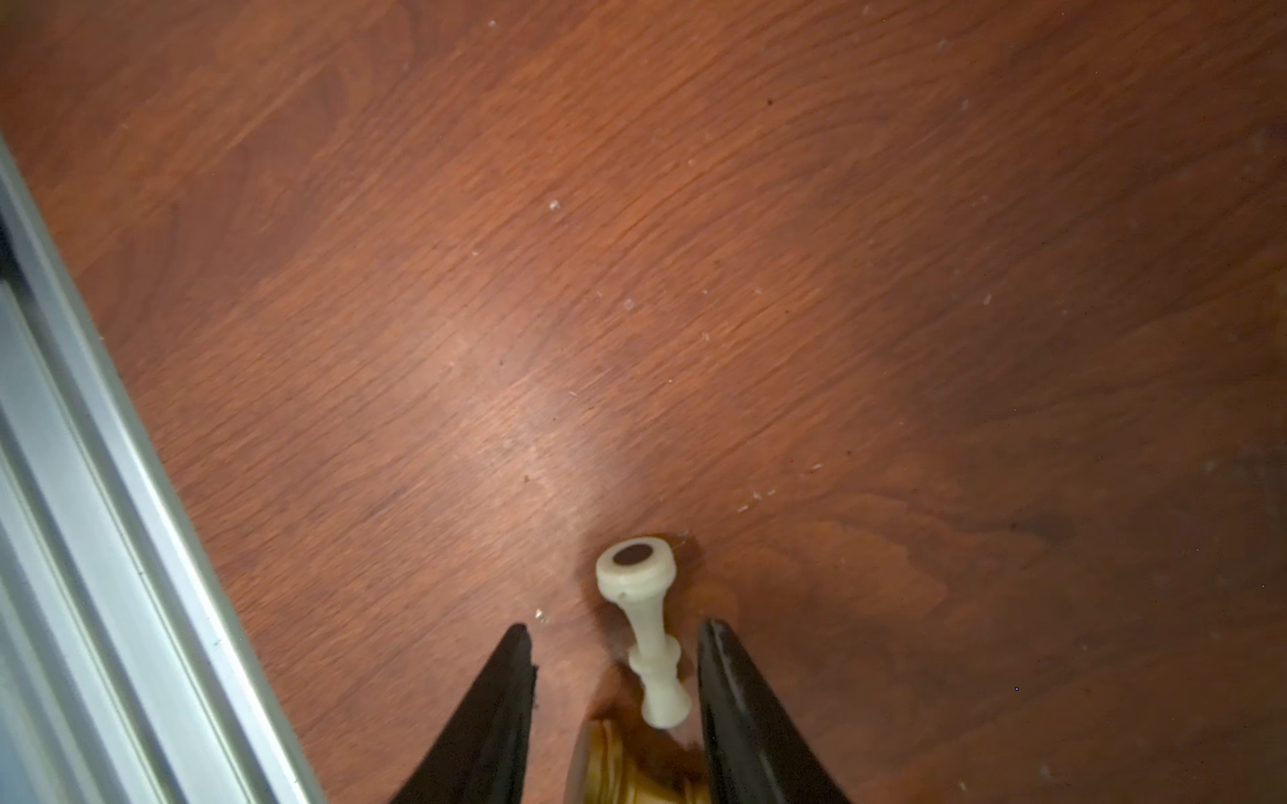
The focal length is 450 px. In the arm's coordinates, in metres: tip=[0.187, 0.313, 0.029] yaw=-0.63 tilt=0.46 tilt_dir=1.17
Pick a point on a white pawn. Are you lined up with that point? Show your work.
White pawn: at (637, 565)
Spot straight below the gripper: (632, 625)
Offset right in the picture ≈ 0.001 m
Offset up in the picture ≈ 0.013 m
Picture right, in the arm's axes = (cos(yaw), sin(yaw)) = (cos(-0.63), sin(-0.63)) = (0.808, -0.589)
Picture up, in the arm's axes = (-sin(yaw), cos(yaw)) = (0.589, 0.808)
Move = offset right × picture right + offset up × picture up = 0.001 × (0.808, -0.589) + 0.013 × (0.589, 0.808) = (0.008, 0.010) m
Target = tip + move = (0.187, 0.313) + (0.008, 0.010) = (0.195, 0.323) m
Length of the move = √(0.008² + 0.010²) = 0.013 m
Lined up (within 0.02 m)? 0.013 < 0.02, so yes
